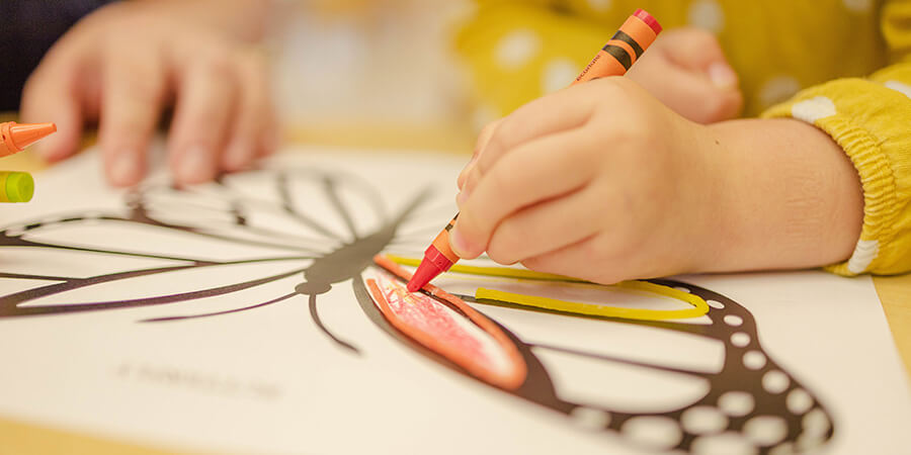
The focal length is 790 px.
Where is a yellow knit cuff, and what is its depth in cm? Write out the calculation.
Position in the image: (867, 156)
Edges: (839, 81), (892, 271)
Span in the image = sqrt((892 - 839)**2 + (271 - 81)**2) = 197 px
Physical span ~ 4.8 cm
Distance = focal length * physical span / span in the image = 790 * 4.8 / 197 = 19.2 cm
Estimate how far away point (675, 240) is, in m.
0.18
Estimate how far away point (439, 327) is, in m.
0.17
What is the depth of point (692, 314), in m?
0.18
